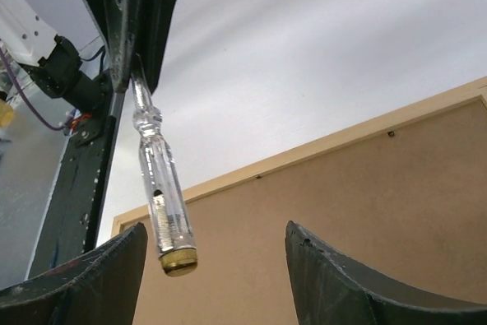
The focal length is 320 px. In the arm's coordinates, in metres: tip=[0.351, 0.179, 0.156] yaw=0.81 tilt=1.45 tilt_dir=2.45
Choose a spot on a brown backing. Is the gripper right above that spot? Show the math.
Brown backing: pixel (396, 201)
Where the gripper would land: (215, 234)
Gap right in the image ≈ 0.080 m
Gap up in the image ≈ 0.060 m
Image right, in the arm's axes = (cos(yaw), sin(yaw)) = (cos(0.81), sin(0.81)) = (0.689, 0.724)
Image up, in the arm's axes = (-sin(yaw), cos(yaw)) = (-0.724, 0.689)
Move = gap right * image right + gap up * image up = 0.080 * (0.689, 0.724) + 0.060 * (-0.724, 0.689) = (0.012, 0.099) m
New position = tip + move = (0.351, 0.179) + (0.012, 0.099) = (0.363, 0.278) m
Distance to move = sqrt(0.012^2 + 0.099^2) = 0.100 m
Lined up (within 0.02 m)? 0.100 >= 0.02, so no
